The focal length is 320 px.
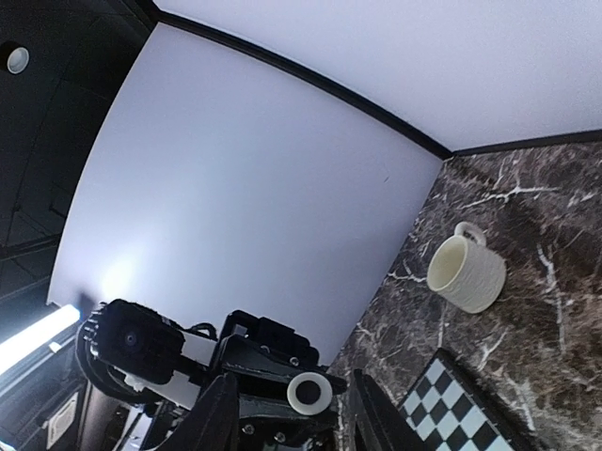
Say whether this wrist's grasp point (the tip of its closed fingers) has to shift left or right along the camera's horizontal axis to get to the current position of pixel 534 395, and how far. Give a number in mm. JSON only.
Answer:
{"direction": "right", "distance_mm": 267}

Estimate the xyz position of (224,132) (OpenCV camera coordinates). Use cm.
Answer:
(-18.3, -25.3, 82.8)

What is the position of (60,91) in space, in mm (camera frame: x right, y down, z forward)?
(-2151, -1250, 2277)

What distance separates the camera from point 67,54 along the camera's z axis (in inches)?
82.86

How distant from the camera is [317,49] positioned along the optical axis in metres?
0.647

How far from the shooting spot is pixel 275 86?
0.817m

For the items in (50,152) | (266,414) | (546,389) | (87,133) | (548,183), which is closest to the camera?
(266,414)

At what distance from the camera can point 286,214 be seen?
860mm

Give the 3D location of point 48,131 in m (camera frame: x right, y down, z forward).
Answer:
(-2.316, -0.903, 2.363)

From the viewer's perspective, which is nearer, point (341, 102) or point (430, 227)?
point (430, 227)

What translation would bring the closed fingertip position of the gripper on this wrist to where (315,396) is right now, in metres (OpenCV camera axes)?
(0.009, 0.018, 0.026)

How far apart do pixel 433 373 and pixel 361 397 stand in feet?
1.430

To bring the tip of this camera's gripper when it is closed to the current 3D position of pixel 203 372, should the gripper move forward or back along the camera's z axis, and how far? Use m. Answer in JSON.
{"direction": "forward", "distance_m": 0.085}

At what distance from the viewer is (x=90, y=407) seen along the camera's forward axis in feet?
12.105

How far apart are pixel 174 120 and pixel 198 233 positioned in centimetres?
32.1

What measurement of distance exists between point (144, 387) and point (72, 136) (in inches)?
139.55

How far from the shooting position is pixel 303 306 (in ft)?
2.927

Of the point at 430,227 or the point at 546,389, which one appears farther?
the point at 430,227

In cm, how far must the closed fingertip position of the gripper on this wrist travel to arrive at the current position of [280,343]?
12.0

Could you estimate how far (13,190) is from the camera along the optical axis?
220.6 centimetres

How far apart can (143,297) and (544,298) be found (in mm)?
956

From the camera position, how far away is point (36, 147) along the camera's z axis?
2300 mm

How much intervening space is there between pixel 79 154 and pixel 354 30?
3.528 metres

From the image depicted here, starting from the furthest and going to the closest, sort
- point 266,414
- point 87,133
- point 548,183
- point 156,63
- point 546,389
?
point 87,133 > point 156,63 > point 548,183 > point 546,389 > point 266,414

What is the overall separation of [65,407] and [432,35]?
5.078m

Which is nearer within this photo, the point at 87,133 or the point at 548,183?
the point at 548,183

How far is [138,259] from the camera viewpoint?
864 millimetres
